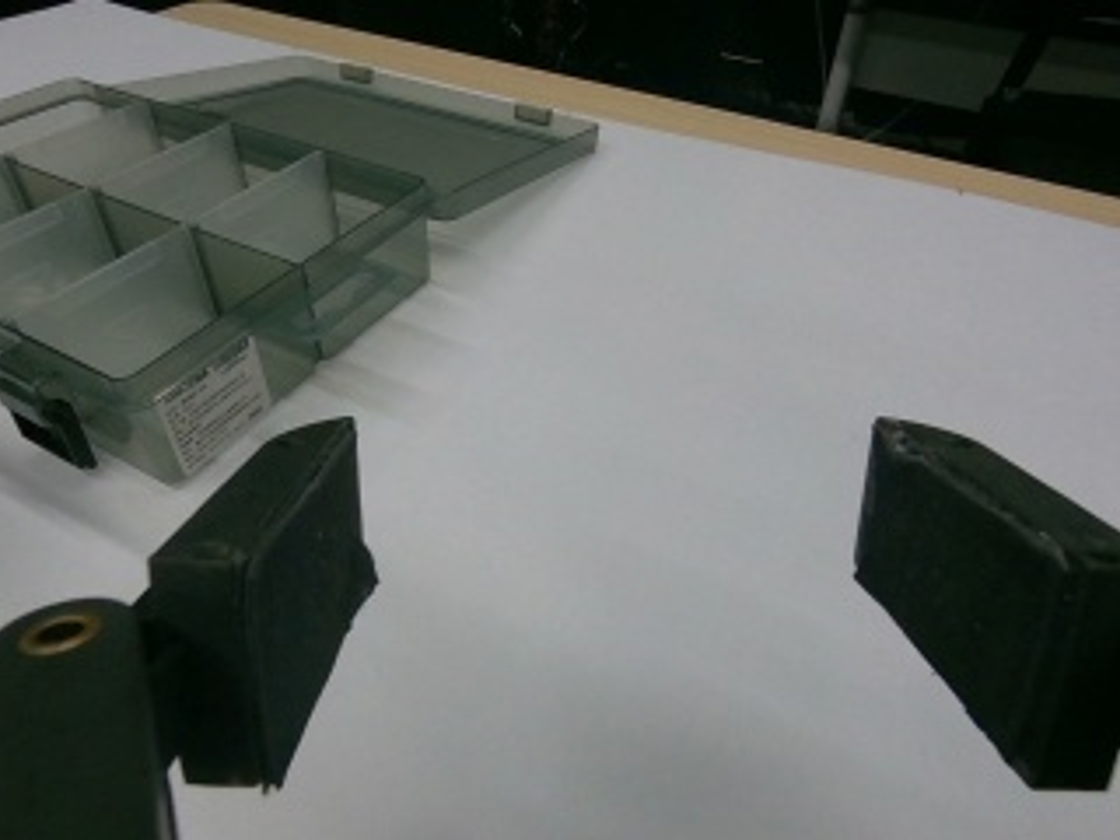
Q1. The lid: which way does the box at pixel (239, 260) have to move to get there, right or left?
A1. right

Q2. Is the white label over 5 cm across? True or false?
A2. false

Q3. On screen, must the box at pixel (239, 260) move down or up to reach the white label?
A3. down

Q4. In the picture, would the lid be moved right or left to get to the white label?
A4. left

Q5. If the robot picked up the lid, which way would it have to carry it in the image to reach the white label, down or up?
A5. down

Q6. With respect to the box at pixel (239, 260), where is the lid in depth from the camera: closer or farther?
A6. farther

Q7. Judging by depth from the camera, is the lid farther or closer than the white label?
A7. farther

